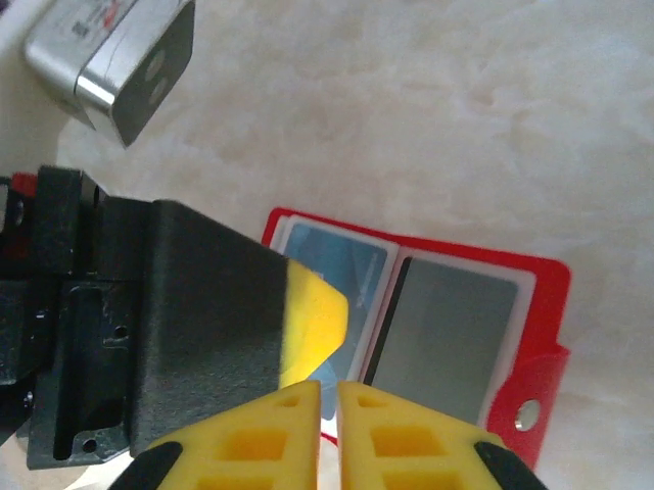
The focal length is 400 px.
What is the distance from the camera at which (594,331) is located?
0.532ft

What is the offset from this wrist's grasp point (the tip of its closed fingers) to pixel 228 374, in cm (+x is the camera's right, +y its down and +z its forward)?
(-2.5, -0.5, 0.5)

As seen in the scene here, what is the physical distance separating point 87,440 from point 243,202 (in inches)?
6.92

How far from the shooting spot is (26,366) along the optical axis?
7.7cm

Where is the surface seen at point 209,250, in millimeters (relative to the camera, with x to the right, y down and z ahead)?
(-28, 0, 97)

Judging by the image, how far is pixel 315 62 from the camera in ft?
0.824

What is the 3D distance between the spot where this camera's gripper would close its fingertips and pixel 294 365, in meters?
0.017

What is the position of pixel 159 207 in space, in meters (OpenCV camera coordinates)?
(-0.039, -0.010, 0.093)

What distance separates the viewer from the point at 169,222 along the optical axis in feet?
0.305

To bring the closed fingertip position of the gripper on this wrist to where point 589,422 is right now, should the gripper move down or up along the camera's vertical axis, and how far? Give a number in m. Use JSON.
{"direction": "down", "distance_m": 0.033}

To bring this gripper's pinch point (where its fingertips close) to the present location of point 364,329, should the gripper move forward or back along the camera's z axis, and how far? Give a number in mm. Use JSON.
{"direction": "forward", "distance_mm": 95}

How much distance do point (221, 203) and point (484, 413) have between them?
0.629 ft

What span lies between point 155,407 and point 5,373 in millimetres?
30

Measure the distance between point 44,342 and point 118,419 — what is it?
0.027m

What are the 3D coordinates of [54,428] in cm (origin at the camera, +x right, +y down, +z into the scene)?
(-6.1, 4.0, 8.9)

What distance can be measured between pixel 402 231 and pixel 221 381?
0.431 ft

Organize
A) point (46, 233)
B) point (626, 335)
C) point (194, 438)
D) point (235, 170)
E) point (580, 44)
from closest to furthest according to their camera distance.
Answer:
1. point (194, 438)
2. point (46, 233)
3. point (626, 335)
4. point (580, 44)
5. point (235, 170)

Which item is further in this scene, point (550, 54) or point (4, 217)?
point (550, 54)

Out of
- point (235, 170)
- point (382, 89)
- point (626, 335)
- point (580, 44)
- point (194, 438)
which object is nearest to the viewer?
point (194, 438)

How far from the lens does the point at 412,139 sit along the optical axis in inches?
8.38

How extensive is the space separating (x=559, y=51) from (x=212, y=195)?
0.687 ft

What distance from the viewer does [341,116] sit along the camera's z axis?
9.23 inches

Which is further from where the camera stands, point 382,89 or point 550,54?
point 382,89

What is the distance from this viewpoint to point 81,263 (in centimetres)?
9.3

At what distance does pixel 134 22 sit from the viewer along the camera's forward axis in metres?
0.107

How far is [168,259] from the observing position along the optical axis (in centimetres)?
9.3

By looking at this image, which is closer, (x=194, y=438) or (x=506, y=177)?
(x=194, y=438)
